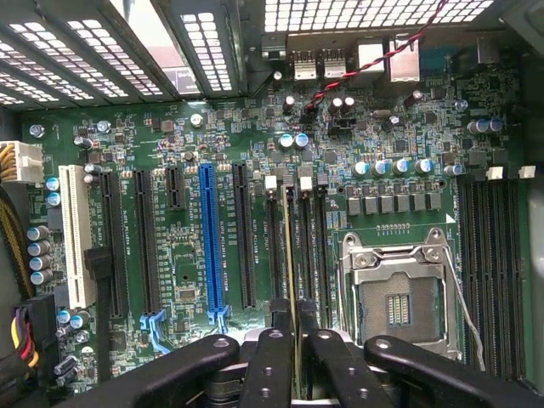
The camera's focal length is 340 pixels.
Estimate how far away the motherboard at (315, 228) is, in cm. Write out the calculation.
Physical span ≈ 30.9 cm
Edge pixels: (49, 250), (523, 211)
Apparent span = √((523 - 49)² + (250 - 211)²) = 476 px
Depth = focal length · physical span / apparent span = 340 · 30.9 / 476 = 22.1 cm
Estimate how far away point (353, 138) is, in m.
0.21
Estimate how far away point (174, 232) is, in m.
0.21
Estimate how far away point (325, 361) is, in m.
0.09
